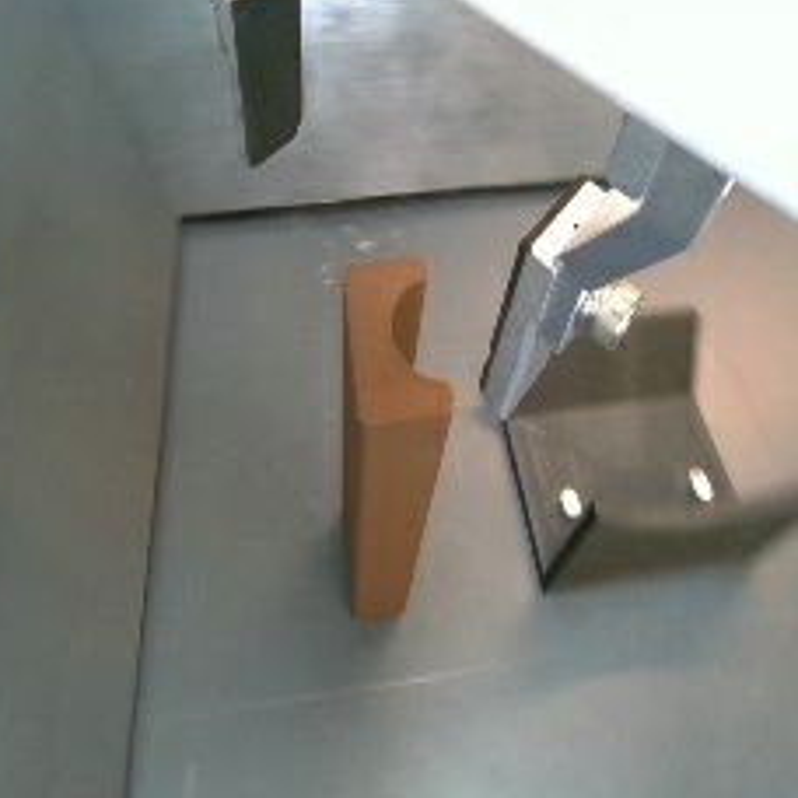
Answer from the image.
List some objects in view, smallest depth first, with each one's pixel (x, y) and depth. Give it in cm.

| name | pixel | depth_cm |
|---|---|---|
| orange wooden block | [397, 421] | 16.1 |
| black metal bracket | [617, 463] | 31.2 |

